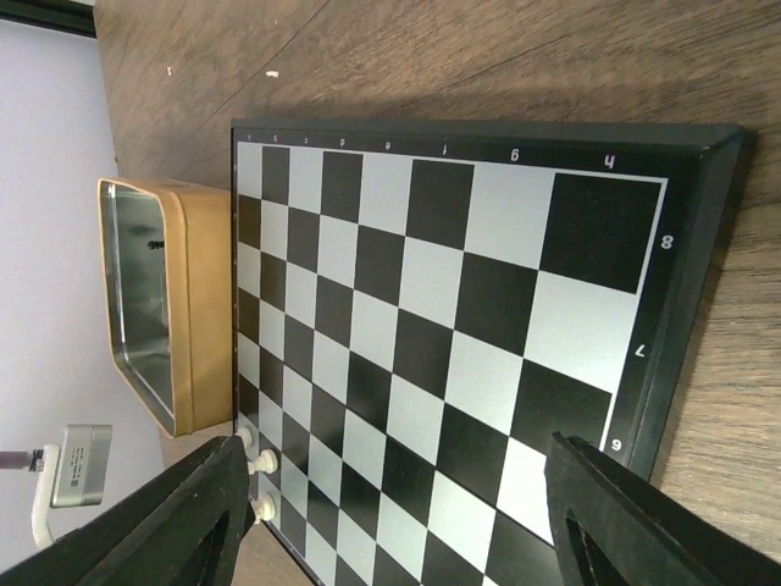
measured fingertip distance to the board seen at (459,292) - 9.8 cm
